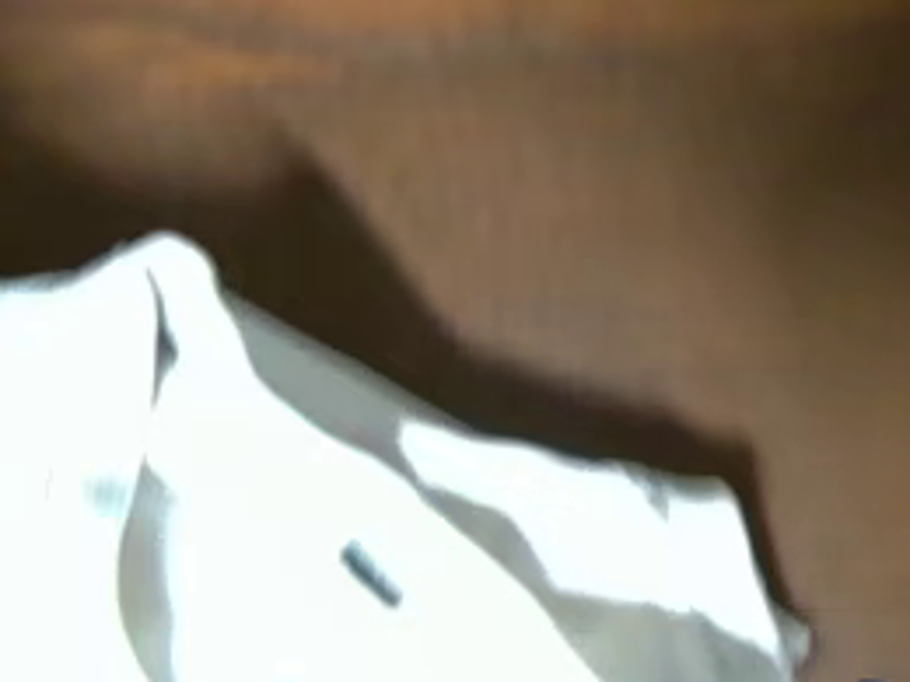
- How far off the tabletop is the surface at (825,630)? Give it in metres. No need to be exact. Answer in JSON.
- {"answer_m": 0.00}
